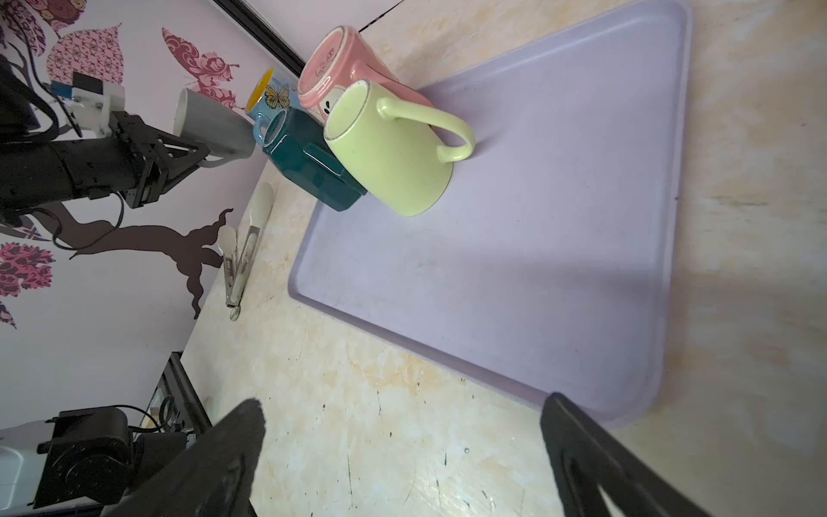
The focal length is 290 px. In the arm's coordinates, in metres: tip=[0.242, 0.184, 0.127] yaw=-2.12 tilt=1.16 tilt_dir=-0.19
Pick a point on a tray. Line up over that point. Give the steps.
Tray: pixel (537, 269)
Where the gripper would land: (530, 429)
Offset right in the picture ≈ 0.028 m
Offset up in the picture ≈ 0.087 m
Picture right, in the arm's axes = (cos(yaw), sin(yaw)) = (cos(-2.12), sin(-2.12)) = (-0.522, -0.853)
Picture up, in the arm's axes = (-sin(yaw), cos(yaw)) = (0.853, -0.522)
Move = offset right × picture right + offset up × picture up = 0.028 × (-0.522, -0.853) + 0.087 × (0.853, -0.522) = (0.060, -0.069) m
Goal = tip + move = (0.242, 0.184) + (0.060, -0.069) = (0.302, 0.115) m
Distance to move = √(0.060² + (-0.069)²) = 0.091 m
Lined up before moving (within 0.02 m)? 0.091 ≥ 0.02, so no
